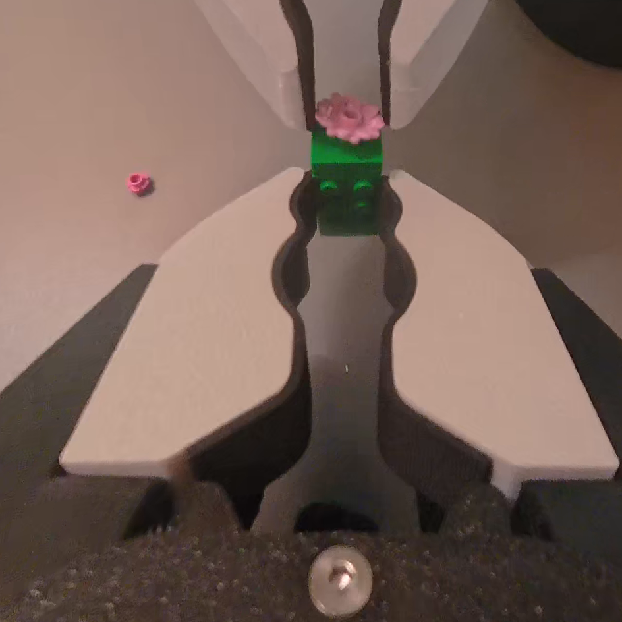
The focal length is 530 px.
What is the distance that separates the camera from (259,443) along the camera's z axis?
7.4 cm

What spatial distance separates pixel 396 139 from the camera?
0.590ft

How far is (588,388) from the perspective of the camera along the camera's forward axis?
0.073 metres

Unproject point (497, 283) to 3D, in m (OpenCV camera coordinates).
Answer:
(0.032, -0.006, 0.089)

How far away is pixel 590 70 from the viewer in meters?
0.182

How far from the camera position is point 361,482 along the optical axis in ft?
0.503

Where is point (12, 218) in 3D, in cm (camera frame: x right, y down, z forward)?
(-9.8, -3.3, 18.1)

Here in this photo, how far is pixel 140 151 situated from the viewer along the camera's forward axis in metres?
0.184

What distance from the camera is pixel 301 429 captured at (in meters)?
0.082

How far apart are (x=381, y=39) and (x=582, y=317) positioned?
6.2 cm

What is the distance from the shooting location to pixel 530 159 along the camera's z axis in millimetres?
174

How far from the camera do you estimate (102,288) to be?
173mm

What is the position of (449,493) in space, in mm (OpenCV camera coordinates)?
(19, 23, 75)
